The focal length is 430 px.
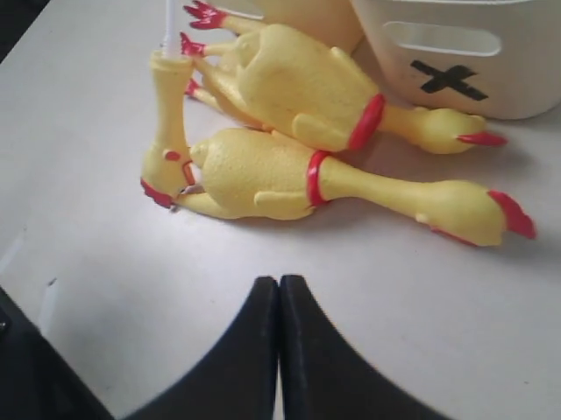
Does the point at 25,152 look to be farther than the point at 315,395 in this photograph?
Yes

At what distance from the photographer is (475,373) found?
30.5 centimetres

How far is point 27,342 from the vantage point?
475mm

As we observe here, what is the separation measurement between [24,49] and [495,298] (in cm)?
84.3

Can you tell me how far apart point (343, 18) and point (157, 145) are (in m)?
0.220

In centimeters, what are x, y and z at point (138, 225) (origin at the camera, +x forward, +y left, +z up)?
(49.5, 16.1, -3.8)

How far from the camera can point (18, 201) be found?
0.606 meters

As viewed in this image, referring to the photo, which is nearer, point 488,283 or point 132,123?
point 488,283

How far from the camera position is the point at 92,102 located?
630 millimetres

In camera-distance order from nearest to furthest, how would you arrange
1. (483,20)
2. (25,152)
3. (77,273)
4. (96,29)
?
1. (483,20)
2. (77,273)
3. (25,152)
4. (96,29)

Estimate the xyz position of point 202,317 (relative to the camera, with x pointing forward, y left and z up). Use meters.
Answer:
(0.412, 0.072, -0.119)

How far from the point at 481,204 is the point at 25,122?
26.35 inches

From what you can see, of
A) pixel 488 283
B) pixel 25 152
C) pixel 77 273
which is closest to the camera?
pixel 488 283

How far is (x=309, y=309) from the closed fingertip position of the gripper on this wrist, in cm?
2.7

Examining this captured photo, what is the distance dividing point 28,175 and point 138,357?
350 millimetres

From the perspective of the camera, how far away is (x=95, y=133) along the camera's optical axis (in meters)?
0.597

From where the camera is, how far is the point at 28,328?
0.484 meters

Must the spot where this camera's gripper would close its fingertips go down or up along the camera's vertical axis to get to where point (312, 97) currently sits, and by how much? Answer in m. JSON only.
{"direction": "up", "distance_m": 0.104}

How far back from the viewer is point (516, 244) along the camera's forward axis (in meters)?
0.327

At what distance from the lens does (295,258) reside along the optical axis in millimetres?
397

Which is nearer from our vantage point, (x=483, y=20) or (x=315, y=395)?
(x=315, y=395)

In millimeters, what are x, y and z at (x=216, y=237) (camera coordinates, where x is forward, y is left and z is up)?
(443, 65, -47)

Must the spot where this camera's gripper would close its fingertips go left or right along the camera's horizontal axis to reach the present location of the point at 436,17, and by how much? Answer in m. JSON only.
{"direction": "right", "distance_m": 0.105}

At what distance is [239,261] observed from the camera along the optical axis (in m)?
0.420

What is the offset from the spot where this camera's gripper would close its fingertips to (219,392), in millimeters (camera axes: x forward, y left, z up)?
(-55, 8, 2)

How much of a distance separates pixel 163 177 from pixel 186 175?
0.023m

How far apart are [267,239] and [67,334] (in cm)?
25.0
